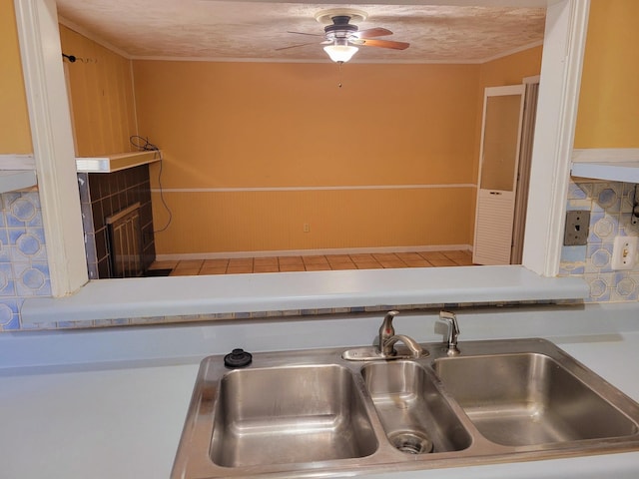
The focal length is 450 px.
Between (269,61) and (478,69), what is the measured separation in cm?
261

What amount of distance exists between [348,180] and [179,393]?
4.75 metres

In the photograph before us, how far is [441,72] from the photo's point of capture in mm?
5566

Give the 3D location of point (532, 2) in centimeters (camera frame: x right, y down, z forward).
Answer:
(62, -69, 131)

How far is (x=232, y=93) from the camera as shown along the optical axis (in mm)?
5375

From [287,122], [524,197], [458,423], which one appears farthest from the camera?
[287,122]

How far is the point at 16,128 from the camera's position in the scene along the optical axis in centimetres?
115

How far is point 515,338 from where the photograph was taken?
141 centimetres

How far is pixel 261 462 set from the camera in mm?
1117

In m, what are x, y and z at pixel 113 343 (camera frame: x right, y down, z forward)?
(-0.59, 0.30, 1.28)

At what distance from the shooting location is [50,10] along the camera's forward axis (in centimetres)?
118

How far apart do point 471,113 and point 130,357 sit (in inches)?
215

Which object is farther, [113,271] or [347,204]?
[347,204]

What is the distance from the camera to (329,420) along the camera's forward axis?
1245 millimetres

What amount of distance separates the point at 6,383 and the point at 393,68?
17.3 feet

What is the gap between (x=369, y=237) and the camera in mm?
5844

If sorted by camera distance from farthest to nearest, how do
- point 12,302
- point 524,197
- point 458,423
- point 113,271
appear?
point 524,197
point 113,271
point 12,302
point 458,423

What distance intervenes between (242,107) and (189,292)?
449cm

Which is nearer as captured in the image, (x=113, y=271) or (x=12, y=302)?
(x=12, y=302)

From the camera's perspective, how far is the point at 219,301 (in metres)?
1.27

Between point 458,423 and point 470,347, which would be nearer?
point 458,423

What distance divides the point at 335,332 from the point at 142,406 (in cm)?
56

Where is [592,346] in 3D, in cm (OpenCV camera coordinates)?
(84, 33, 139)
